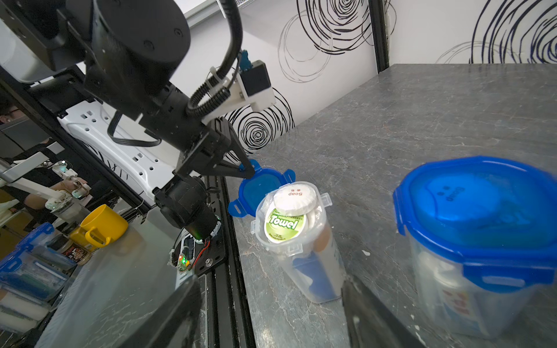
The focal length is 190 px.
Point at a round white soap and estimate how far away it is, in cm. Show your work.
Pixel: (294, 198)
Endpoints: (274, 205), (316, 194)
Size in the image = √((316 - 274)² + (205 - 194)²) = 43 px
True size ≈ 4.5 cm
Depth = focal length × true size / size in the image = 190 × 4.5 / 43 = 19.9 cm
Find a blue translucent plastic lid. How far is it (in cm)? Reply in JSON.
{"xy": [45, 228], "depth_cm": 60.3}
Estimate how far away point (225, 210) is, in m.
0.50
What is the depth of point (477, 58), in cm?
50.4
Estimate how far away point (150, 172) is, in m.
0.36
